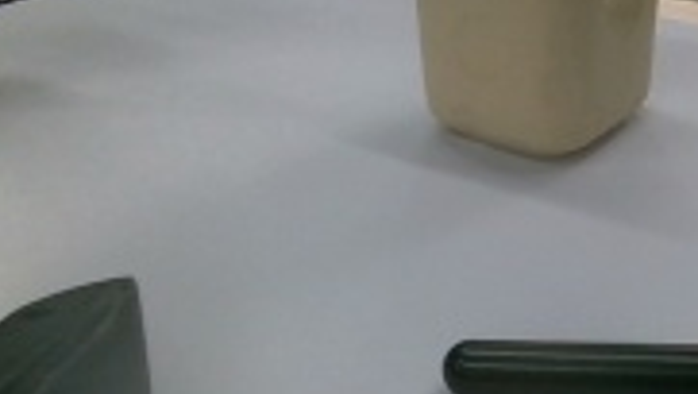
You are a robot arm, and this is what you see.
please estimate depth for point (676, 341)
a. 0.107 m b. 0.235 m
b. 0.235 m
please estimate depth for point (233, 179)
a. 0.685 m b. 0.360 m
b. 0.360 m
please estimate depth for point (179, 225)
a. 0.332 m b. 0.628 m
a. 0.332 m
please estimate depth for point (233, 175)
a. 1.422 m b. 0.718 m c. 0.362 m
c. 0.362 m
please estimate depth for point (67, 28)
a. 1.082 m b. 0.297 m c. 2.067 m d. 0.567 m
d. 0.567 m
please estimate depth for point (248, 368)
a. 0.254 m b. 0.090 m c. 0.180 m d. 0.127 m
a. 0.254 m
